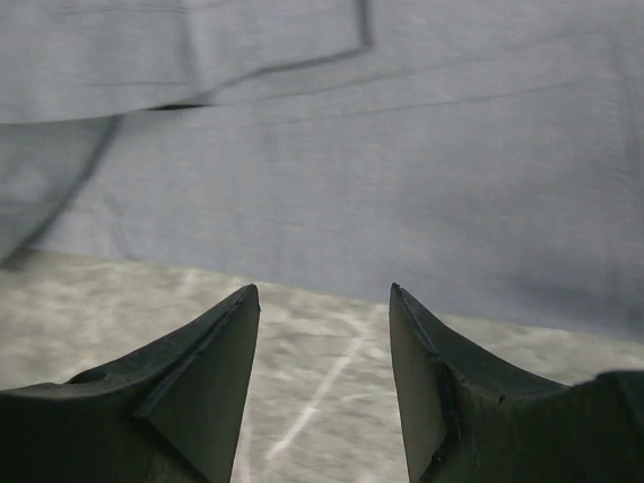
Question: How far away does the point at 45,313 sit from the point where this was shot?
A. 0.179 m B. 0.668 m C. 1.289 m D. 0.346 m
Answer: D

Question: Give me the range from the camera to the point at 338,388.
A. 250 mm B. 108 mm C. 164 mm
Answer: A

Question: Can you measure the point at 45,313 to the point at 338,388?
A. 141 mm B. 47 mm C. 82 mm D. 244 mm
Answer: D

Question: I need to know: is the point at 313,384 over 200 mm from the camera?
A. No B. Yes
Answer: B

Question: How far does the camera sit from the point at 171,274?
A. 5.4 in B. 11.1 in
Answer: B

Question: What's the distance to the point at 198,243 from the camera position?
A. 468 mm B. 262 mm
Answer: B

